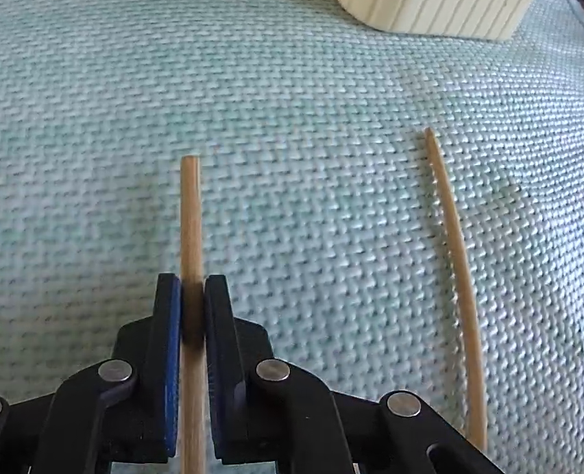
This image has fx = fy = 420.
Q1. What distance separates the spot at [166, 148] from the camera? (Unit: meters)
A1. 0.157 m

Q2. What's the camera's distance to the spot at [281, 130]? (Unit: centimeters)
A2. 17.6 cm

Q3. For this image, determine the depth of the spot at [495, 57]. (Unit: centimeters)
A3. 25.0 cm

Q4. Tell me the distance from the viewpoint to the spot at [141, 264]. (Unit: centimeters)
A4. 13.5 cm

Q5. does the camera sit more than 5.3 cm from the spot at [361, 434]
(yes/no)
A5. Yes

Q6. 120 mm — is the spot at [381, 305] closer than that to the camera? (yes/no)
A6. No

